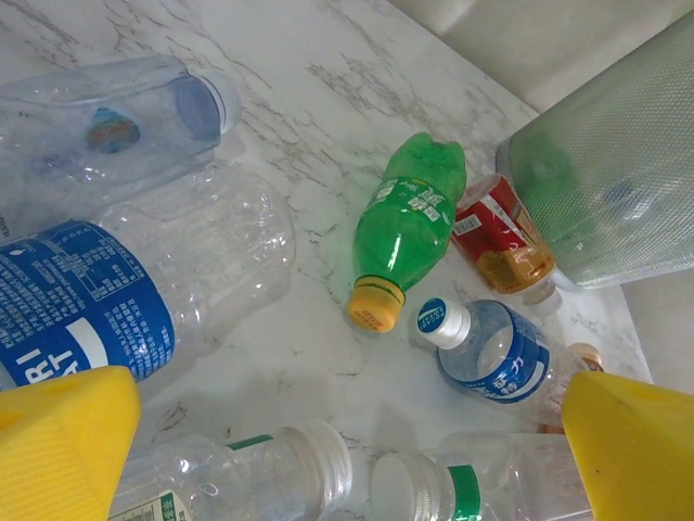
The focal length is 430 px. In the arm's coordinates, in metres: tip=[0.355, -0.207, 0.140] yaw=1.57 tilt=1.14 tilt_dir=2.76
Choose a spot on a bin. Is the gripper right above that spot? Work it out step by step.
Bin: at (607, 163)
Spot straight below the gripper: (163, 431)
Offset right in the image ≈ 0.312 m
Offset up in the image ≈ 0.246 m
Image right, in the arm's axes = (cos(yaw), sin(yaw)) = (cos(1.57), sin(1.57)) = (0.001, 1.000)
Image up, in the arm's axes = (-sin(yaw), cos(yaw)) = (-1.000, 0.001)
Move = offset right · image right + offset up · image up = 0.312 · (0.001, 1.000) + 0.246 · (-1.000, 0.001) = (-0.246, 0.312) m
Target = tip + move = (0.355, -0.207) + (-0.246, 0.312) = (0.109, 0.105) m
Distance to move = √((-0.246)² + 0.312²) = 0.397 m
Lined up (within 0.02 m)? 0.397 ≥ 0.02, so no
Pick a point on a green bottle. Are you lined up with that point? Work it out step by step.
Green bottle: at (411, 228)
Spot straight below the gripper: (163, 431)
Offset right in the image ≈ 0.106 m
Offset up in the image ≈ 0.121 m
Image right, in the arm's axes = (cos(yaw), sin(yaw)) = (cos(1.57), sin(1.57)) = (0.001, 1.000)
Image up, in the arm's axes = (-sin(yaw), cos(yaw)) = (-1.000, 0.001)
Move = offset right · image right + offset up · image up = 0.106 · (0.001, 1.000) + 0.121 · (-1.000, 0.001) = (-0.121, 0.106) m
Target = tip + move = (0.355, -0.207) + (-0.121, 0.106) = (0.234, -0.101) m
Distance to move = √((-0.121)² + 0.106²) = 0.161 m
Lined up (within 0.02 m)? 0.161 ≥ 0.02, so no
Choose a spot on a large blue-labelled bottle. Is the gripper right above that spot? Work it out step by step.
Large blue-labelled bottle: at (120, 294)
Spot straight below the gripper: (163, 431)
Offset right in the image ≈ -0.041 m
Offset up in the image ≈ 0.033 m
Image right, in the arm's axes = (cos(yaw), sin(yaw)) = (cos(1.57), sin(1.57)) = (0.001, 1.000)
Image up, in the arm's axes = (-sin(yaw), cos(yaw)) = (-1.000, 0.001)
Move = offset right · image right + offset up · image up = -0.041 · (0.001, 1.000) + 0.033 · (-1.000, 0.001) = (-0.033, -0.041) m
Target = tip + move = (0.355, -0.207) + (-0.033, -0.041) = (0.322, -0.248) m
Distance to move = √((-0.033)² + (-0.041)²) = 0.053 m
Lined up (within 0.02 m)? 0.053 ≥ 0.02, so no
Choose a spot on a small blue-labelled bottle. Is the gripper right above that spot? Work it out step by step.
Small blue-labelled bottle: at (493, 364)
Spot straight below the gripper: (163, 431)
Offset right in the image ≈ 0.179 m
Offset up in the image ≈ 0.050 m
Image right, in the arm's axes = (cos(yaw), sin(yaw)) = (cos(1.57), sin(1.57)) = (0.001, 1.000)
Image up, in the arm's axes = (-sin(yaw), cos(yaw)) = (-1.000, 0.001)
Move = offset right · image right + offset up · image up = 0.179 · (0.001, 1.000) + 0.050 · (-1.000, 0.001) = (-0.050, 0.179) m
Target = tip + move = (0.355, -0.207) + (-0.050, 0.179) = (0.305, -0.028) m
Distance to move = √((-0.050)² + 0.179²) = 0.186 m
Lined up (within 0.02 m)? 0.186 ≥ 0.02, so no
